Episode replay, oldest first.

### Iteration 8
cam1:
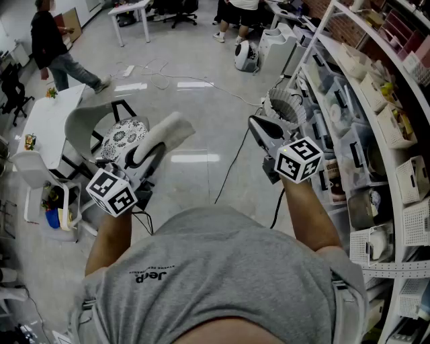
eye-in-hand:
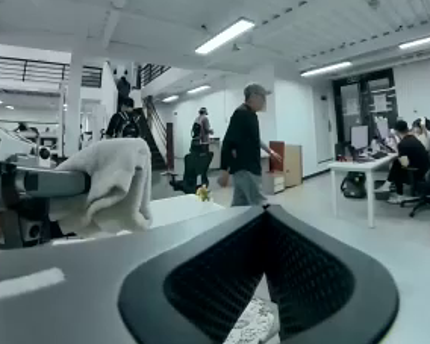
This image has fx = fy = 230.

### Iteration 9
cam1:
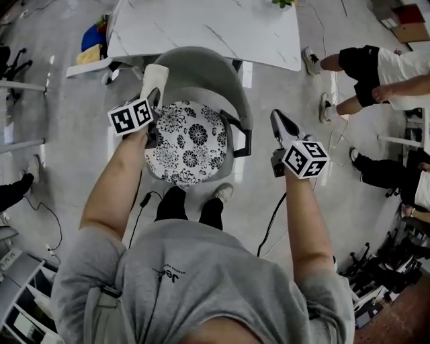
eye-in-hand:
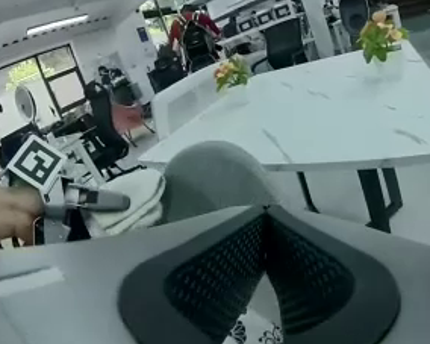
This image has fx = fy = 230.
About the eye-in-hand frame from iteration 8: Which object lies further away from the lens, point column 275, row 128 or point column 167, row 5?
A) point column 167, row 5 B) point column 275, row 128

B) point column 275, row 128

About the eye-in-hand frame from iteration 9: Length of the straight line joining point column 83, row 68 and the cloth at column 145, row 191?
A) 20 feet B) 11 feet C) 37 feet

A) 20 feet

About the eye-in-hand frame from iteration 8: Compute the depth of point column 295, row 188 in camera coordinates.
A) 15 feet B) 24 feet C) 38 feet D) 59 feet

A) 15 feet

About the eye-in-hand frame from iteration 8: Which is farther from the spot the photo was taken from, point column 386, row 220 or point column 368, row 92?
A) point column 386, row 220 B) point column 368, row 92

B) point column 368, row 92

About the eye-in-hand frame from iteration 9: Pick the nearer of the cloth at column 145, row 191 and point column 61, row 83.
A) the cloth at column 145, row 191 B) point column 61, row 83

A) the cloth at column 145, row 191

